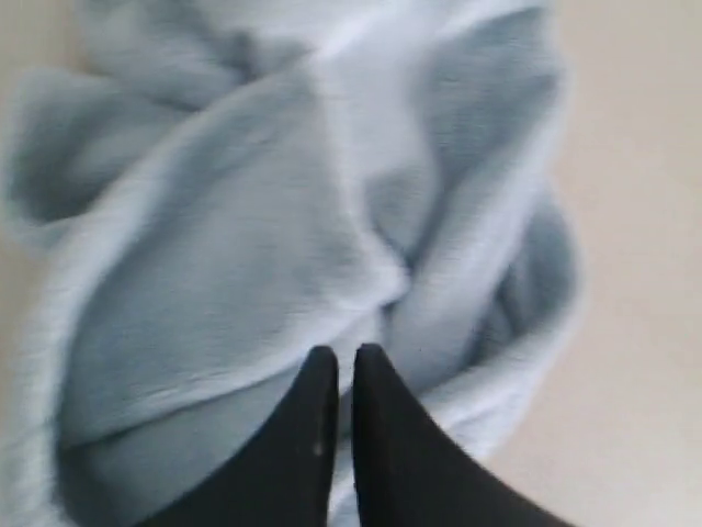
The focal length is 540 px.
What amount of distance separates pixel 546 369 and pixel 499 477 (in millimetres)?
63

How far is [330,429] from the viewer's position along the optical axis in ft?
0.283

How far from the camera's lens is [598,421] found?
12.04 inches

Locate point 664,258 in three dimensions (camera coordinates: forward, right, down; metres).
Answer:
(0.310, 0.179, 0.010)

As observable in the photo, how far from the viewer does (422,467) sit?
73 millimetres

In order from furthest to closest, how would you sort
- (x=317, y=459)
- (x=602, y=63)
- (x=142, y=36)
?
(x=602, y=63), (x=142, y=36), (x=317, y=459)

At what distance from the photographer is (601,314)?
0.301 metres

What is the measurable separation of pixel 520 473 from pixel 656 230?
0.508ft

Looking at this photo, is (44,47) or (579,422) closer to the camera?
(44,47)

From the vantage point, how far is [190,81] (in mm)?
220

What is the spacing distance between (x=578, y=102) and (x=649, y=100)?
45 mm

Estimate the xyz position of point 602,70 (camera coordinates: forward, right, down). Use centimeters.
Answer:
(29.2, 13.6, -9.1)

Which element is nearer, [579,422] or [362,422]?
[362,422]

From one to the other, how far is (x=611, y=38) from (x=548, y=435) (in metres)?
0.216

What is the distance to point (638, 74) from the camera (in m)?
0.297

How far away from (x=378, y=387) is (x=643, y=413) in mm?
282

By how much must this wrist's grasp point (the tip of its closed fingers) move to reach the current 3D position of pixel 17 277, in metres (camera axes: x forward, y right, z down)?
(0.106, -0.137, -0.017)

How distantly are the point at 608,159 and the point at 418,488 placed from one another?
0.274 m

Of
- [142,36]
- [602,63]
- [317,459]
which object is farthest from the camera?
[602,63]

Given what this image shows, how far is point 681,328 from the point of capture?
0.317 metres

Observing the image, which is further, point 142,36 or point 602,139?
point 602,139

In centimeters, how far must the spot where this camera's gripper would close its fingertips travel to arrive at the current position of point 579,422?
23.4

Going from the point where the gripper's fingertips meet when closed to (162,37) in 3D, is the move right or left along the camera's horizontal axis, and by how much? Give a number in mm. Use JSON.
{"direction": "left", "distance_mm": 74}

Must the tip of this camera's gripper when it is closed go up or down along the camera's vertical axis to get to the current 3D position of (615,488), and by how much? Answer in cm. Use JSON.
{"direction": "down", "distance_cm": 11.0}

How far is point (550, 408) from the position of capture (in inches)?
11.69

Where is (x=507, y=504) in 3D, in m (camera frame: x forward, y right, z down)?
(0.064, 0.019, 0.031)

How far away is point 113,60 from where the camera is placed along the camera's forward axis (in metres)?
0.223
